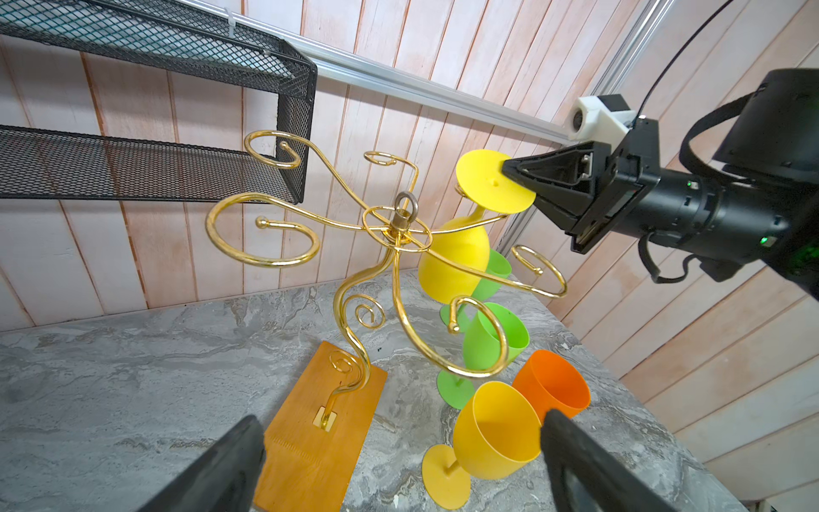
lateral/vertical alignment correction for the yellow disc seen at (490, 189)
3.0 inches right and 1.1 inches up

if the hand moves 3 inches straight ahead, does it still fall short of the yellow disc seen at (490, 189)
Yes

